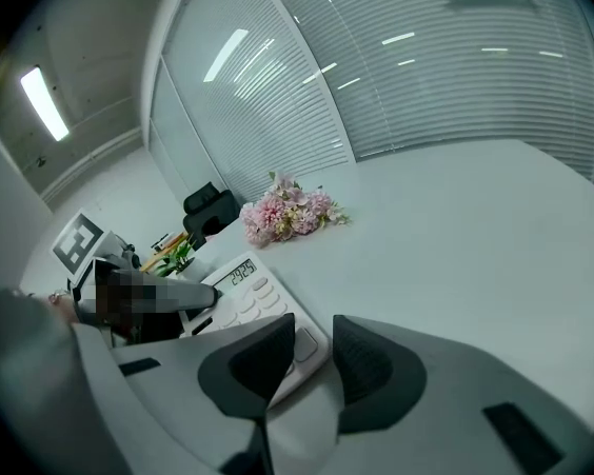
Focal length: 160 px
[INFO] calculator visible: Y
